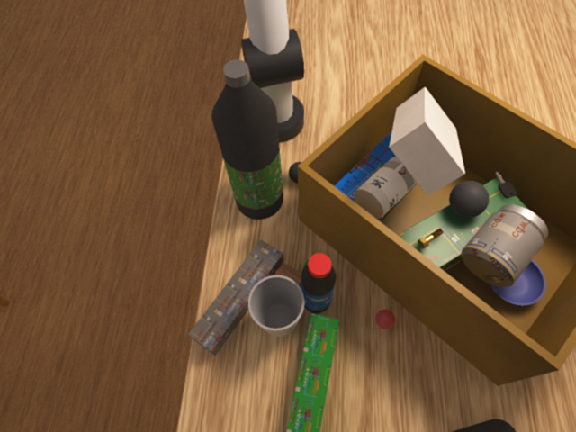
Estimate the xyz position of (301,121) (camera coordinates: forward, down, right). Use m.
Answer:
(0.821, -0.181, 0.025)

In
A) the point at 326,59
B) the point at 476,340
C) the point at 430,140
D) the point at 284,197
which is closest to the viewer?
the point at 430,140

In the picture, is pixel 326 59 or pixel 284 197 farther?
pixel 326 59

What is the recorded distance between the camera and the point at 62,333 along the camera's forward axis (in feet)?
5.10

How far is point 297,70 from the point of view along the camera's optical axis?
2.293 feet

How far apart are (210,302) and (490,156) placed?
21.08 inches

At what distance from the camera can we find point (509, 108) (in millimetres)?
645

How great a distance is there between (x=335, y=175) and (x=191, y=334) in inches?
13.58

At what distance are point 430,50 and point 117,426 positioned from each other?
1453mm

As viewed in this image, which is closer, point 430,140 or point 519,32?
point 430,140

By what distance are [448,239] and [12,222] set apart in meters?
1.79

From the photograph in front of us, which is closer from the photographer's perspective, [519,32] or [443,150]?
[443,150]

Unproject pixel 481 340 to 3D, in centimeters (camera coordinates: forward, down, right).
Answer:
(56.4, 16.5, 25.5)

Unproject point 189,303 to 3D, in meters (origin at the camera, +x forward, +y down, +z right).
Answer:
(1.591, 0.327, -0.368)

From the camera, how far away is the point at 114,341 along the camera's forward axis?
60.47 inches

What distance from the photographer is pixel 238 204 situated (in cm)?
75.0

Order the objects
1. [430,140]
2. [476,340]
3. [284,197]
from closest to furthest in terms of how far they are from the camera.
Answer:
[430,140] < [476,340] < [284,197]

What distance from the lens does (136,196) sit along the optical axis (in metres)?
1.81

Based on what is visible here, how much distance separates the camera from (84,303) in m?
1.60

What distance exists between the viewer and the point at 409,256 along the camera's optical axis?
1.801ft

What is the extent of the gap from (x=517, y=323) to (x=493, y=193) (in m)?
0.21

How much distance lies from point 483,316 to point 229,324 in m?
0.35

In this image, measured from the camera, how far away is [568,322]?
0.53 m
